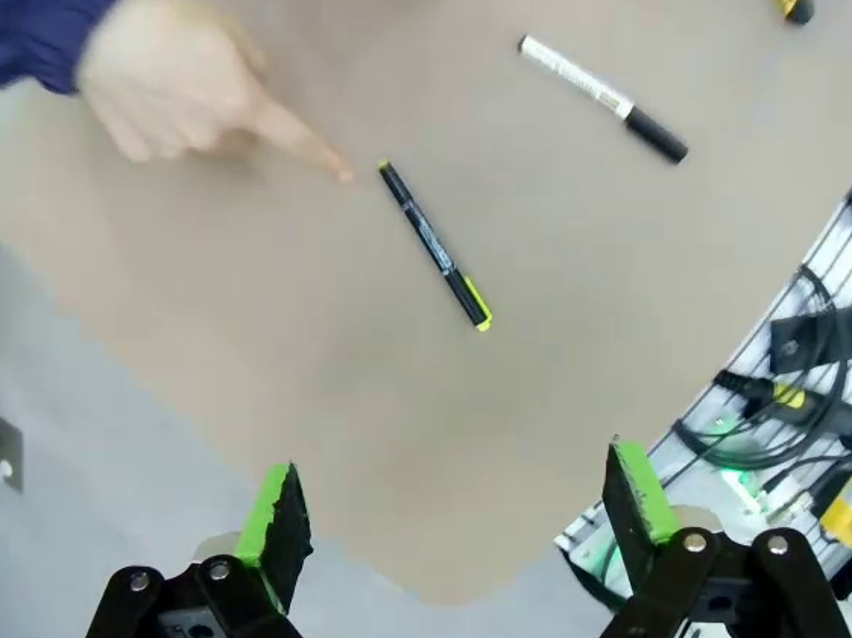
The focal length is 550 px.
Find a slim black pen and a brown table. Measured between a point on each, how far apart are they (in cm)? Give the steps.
Slim black pen: at (435, 246), depth ≈ 36.2 cm
Brown table: at (315, 386), depth ≈ 39.7 cm
Offset across the image ≈ 13.2 cm
Depth offset = 39.7 - 36.2 = 3.5 cm
Total distance = √(offset across the image² + depth offset²) = √(13.2² + 3.5²) = 13.7 cm
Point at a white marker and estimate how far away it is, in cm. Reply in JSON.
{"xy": [602, 99], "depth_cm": 34.2}
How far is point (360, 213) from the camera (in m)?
0.372
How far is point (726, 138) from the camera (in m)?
0.344
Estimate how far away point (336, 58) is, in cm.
35.4
